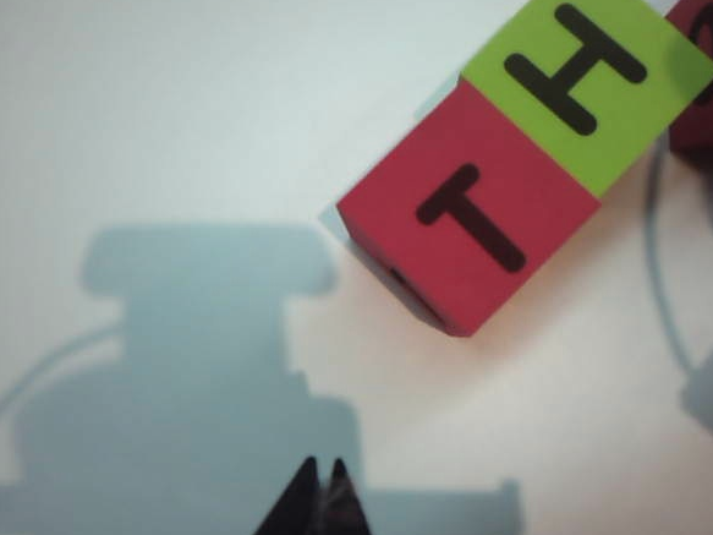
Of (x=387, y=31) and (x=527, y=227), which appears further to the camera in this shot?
(x=387, y=31)

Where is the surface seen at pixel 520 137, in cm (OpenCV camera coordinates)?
(4.3, -3.4, 14.4)

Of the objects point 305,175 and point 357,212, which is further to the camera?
point 305,175

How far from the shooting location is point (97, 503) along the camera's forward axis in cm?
19.1

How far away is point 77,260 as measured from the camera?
201 millimetres

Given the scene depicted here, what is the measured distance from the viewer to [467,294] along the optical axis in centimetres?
14.0

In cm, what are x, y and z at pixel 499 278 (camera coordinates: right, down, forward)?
(3.6, 0.3, 14.0)

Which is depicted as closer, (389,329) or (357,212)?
(357,212)

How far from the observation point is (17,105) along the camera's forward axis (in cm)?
20.8

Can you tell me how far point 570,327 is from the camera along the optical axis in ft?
0.613

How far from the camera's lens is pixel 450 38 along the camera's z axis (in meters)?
0.201

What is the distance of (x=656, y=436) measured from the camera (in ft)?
0.595

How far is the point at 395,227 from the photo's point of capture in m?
0.143

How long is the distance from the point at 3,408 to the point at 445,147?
17.3cm

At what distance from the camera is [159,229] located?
0.200 metres

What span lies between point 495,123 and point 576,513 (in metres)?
0.128

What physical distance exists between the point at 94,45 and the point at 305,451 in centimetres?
16.5

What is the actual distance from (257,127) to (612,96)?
4.66 inches

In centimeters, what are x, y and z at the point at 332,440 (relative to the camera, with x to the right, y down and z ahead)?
(-0.8, 5.8, 18.8)

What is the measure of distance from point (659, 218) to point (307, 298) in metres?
0.125

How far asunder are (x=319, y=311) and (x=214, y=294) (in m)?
0.037
